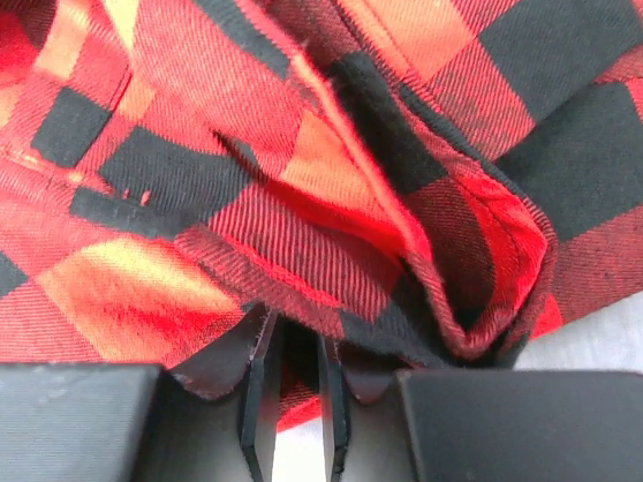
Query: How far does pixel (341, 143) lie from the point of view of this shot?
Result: ~0.098 m
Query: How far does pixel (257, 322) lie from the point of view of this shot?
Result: ~0.111 m
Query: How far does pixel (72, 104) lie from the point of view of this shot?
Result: ~0.111 m
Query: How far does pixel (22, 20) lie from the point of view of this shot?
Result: ~0.119 m
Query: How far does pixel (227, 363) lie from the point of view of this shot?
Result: ~0.083 m
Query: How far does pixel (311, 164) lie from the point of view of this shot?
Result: ~0.100 m
